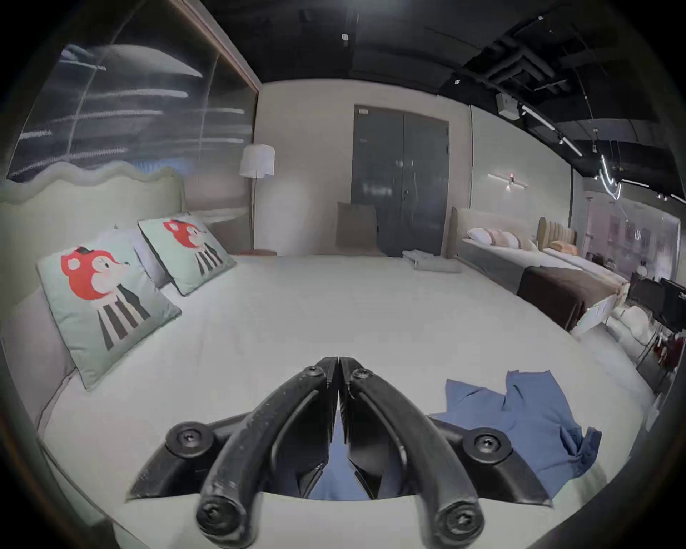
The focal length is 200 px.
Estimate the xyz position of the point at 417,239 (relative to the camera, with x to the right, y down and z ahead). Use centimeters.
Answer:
(110.2, -51.5, 288.7)

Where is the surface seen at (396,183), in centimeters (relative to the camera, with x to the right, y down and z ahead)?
(73.1, -126.4, 258.9)

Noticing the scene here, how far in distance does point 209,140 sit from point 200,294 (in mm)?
1624

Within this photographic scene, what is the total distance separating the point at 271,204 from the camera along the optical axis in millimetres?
2512

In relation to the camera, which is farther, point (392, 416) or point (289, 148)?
point (289, 148)

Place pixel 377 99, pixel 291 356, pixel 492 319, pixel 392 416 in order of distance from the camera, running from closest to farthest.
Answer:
pixel 392 416
pixel 291 356
pixel 492 319
pixel 377 99

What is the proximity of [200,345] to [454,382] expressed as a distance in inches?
23.49

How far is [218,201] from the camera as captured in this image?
1704 mm

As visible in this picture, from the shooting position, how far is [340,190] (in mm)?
2569

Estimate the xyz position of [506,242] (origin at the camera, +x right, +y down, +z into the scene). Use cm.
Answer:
(232.4, -44.6, 228.0)

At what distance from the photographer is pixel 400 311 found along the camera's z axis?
2.084ft

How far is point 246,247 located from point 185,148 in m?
1.514

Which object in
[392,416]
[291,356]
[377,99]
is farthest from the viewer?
[377,99]

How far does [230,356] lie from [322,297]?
0.380m

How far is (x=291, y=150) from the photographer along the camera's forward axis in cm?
233.4

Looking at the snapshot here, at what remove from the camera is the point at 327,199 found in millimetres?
2588

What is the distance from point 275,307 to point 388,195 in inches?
97.83

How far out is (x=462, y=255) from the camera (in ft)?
8.331

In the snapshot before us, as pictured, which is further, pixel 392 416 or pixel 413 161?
pixel 413 161

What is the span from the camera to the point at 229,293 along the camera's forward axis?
2.283ft

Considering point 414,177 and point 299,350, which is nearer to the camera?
point 299,350

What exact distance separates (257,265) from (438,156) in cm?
289.8

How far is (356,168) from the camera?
2488mm
